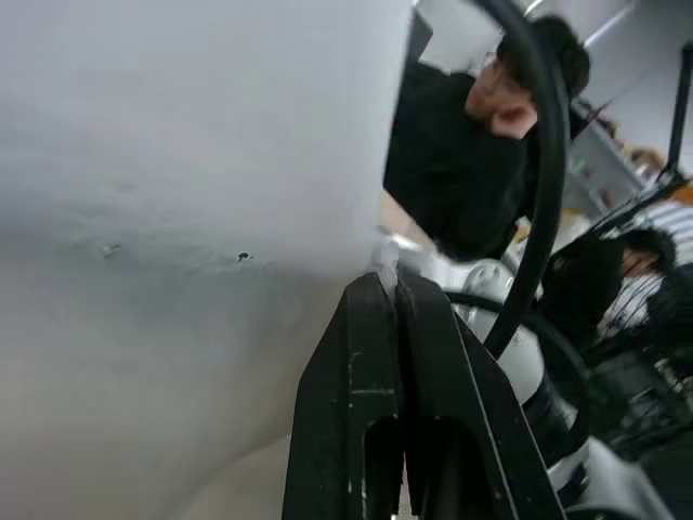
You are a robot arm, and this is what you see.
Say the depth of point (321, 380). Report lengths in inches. 2.6 in.
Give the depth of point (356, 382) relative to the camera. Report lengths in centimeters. 6.2 cm.
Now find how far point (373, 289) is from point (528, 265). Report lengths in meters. 0.050 m.
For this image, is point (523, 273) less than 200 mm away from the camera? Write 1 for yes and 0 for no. 1
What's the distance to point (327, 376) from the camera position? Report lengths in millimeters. 66 mm.
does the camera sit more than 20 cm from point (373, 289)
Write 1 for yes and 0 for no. 0
